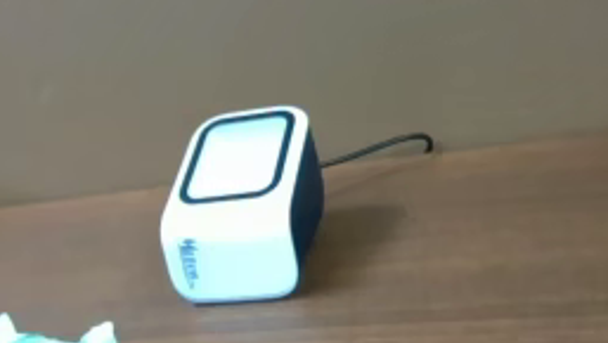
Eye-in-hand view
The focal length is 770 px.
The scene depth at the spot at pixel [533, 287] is 0.427 metres.
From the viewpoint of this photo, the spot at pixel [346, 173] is 0.637 metres away.
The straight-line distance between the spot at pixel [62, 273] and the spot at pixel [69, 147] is 0.158 metres.
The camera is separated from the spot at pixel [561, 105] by 0.582 metres.
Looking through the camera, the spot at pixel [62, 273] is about 0.603 metres away.
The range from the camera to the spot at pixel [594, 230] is 0.463 metres.
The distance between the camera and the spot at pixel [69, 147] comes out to 0.722 metres.
